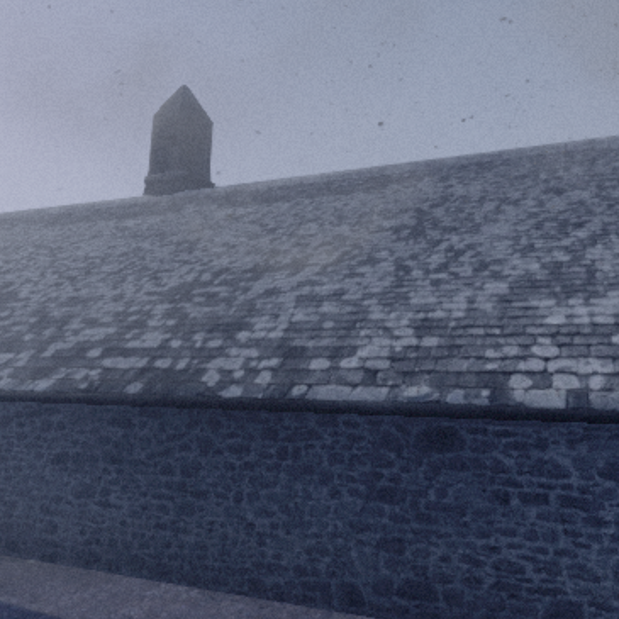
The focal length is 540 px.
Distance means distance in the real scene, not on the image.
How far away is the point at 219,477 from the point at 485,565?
14.0ft

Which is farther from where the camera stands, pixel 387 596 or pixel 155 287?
pixel 155 287

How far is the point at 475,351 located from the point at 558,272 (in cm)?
233

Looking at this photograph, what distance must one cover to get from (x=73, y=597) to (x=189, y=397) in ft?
10.6

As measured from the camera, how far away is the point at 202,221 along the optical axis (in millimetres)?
16571

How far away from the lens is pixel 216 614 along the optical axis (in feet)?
26.5

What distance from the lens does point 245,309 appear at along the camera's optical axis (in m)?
11.0

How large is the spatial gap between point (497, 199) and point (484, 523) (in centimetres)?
735

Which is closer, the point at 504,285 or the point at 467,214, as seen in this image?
the point at 504,285

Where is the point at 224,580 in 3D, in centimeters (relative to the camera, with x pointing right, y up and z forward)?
(-121, -411, 885)

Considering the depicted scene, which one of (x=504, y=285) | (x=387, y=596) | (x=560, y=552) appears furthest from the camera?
(x=504, y=285)

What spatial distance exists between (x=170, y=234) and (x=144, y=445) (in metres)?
7.97

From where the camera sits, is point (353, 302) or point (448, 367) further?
point (353, 302)

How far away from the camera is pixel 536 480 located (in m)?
6.79

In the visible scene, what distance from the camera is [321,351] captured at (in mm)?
9148

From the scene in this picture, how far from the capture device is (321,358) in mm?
9004

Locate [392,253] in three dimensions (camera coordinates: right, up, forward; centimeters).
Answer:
(177, 118, 1108)

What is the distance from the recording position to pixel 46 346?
1239cm

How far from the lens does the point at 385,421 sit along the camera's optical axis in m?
7.86

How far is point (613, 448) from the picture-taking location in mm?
6390

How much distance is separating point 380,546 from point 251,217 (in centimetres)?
1014

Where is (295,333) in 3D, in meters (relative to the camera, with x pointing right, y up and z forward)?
(-0.18, -0.40, 9.82)

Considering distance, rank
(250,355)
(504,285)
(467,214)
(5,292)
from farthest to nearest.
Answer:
(5,292)
(467,214)
(250,355)
(504,285)
